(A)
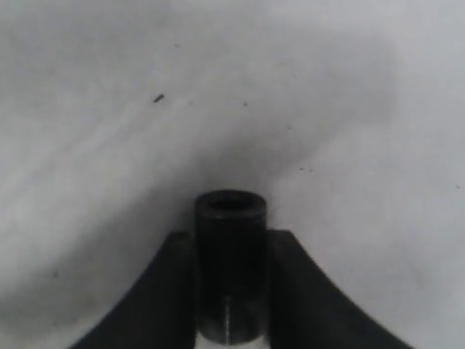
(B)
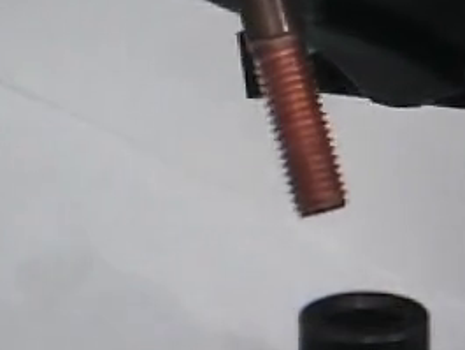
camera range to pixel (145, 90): 67.1 cm
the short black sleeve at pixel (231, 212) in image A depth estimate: 10.8 cm
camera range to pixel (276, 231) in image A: 11.6 cm
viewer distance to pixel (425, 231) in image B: 63.2 cm
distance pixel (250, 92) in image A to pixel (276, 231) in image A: 3.5 cm
